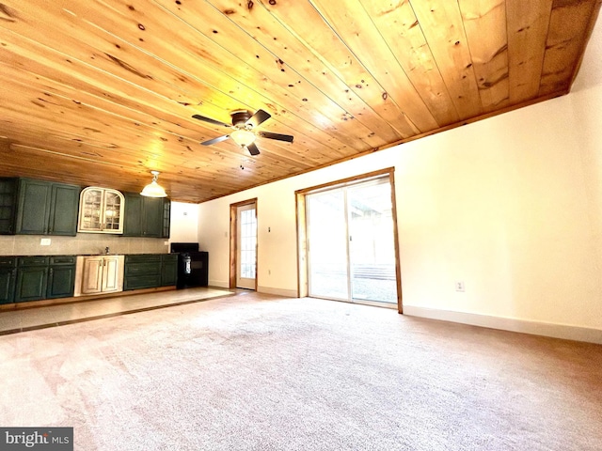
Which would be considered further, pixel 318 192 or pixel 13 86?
pixel 318 192

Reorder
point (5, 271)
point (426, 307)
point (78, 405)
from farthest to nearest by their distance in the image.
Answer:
1. point (5, 271)
2. point (426, 307)
3. point (78, 405)

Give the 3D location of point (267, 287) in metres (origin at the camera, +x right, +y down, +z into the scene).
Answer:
(-0.71, 1.31, 5.24)

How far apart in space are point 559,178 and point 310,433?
316 cm

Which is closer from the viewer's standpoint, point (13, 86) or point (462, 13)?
point (462, 13)

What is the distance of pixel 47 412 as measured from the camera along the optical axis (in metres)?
1.33

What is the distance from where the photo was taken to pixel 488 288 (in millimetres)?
2744

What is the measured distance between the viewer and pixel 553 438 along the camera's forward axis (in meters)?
1.12

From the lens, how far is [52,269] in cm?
456

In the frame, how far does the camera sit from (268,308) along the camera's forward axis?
380 centimetres

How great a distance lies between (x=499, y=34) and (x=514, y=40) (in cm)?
17

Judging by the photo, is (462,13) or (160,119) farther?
(160,119)

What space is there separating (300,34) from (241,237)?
5031mm

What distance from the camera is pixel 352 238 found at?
4.15 m

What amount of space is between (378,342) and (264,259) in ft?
11.1

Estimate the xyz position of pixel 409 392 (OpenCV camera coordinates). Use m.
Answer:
(0.67, 1.03, 1.51)

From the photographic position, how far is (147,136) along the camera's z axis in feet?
10.3

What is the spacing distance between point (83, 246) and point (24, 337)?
343cm

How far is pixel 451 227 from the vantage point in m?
3.05

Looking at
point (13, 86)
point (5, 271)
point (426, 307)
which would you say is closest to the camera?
point (13, 86)

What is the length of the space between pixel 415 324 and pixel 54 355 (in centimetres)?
354

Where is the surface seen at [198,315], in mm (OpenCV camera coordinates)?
(-1449, 1264, 3457)

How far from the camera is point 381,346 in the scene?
2.25 m
